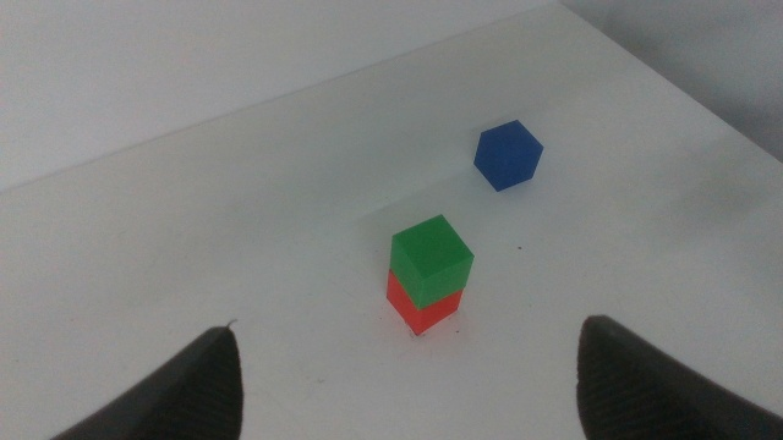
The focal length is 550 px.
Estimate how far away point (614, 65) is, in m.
0.789
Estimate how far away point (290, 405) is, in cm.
47.5
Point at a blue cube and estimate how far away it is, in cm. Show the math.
Location: (509, 150)
Edges: (487, 130), (528, 178)
Size in the image = sqrt((528 - 487)**2 + (178 - 130)**2) = 63 px
Physical size ~ 7.4 cm
Distance = focal length * physical size / size in the image = 550 * 7.4 / 63 = 64.6 cm
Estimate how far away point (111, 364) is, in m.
0.490
